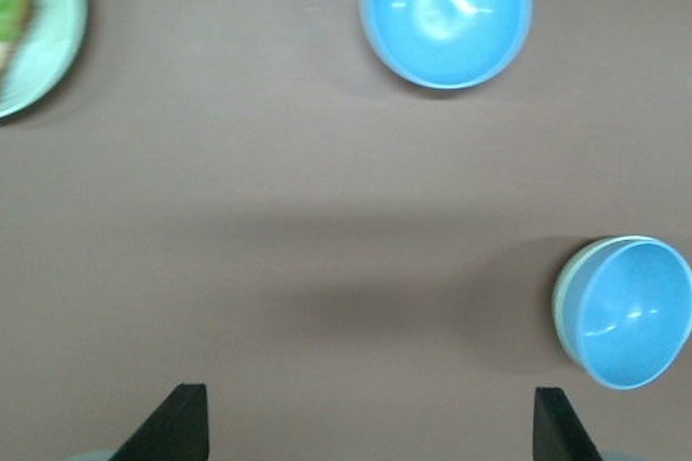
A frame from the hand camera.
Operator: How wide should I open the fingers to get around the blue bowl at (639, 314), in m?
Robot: 0.139 m
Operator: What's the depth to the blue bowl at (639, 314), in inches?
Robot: 21.3 in
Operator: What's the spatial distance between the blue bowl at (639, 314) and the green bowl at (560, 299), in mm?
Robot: 97 mm
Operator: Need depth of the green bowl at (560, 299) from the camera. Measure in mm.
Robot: 508 mm
